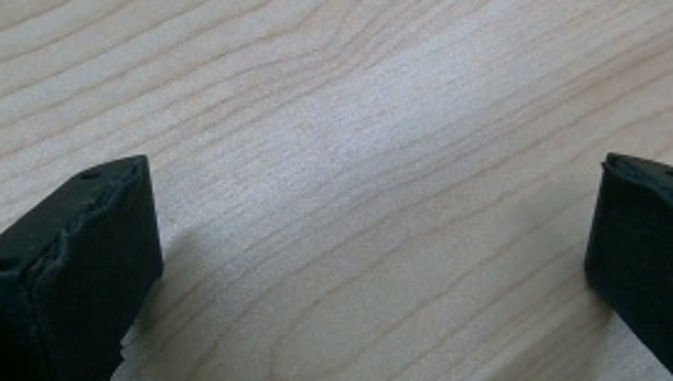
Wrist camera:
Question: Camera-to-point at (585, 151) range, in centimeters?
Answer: I'd say 11.1 cm.

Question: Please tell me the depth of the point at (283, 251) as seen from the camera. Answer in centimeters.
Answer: Its depth is about 10.1 cm.

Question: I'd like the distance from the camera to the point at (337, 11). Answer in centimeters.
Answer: Around 12.6 cm.

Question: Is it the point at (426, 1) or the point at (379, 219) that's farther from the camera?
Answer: The point at (426, 1) is the more distant one.

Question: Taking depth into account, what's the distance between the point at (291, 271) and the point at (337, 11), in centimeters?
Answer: 6.3 cm

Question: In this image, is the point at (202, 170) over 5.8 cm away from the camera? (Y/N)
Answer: Y

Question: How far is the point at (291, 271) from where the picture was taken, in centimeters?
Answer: 10.0 cm or so.

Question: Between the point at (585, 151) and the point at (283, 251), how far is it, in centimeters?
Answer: Just about 6.6 cm.

